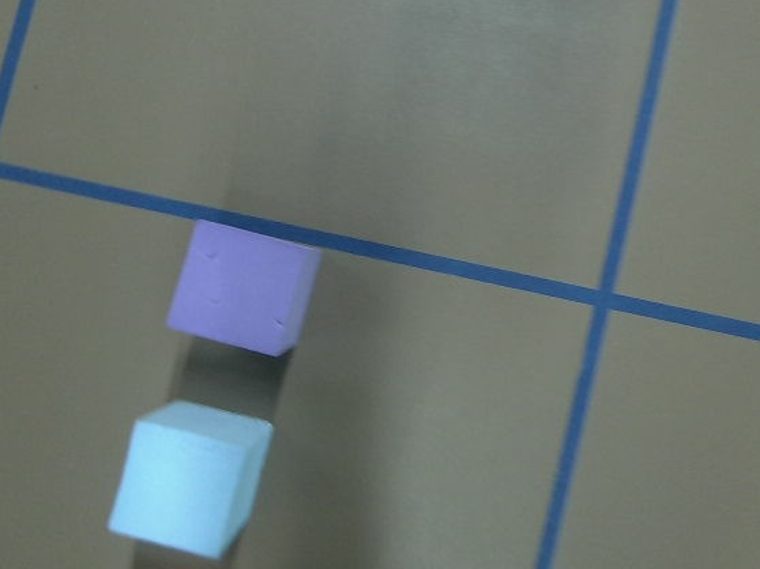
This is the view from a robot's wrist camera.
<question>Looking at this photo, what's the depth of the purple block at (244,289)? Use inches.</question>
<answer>12.5in.</answer>
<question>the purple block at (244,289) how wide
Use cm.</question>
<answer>6.5cm.</answer>
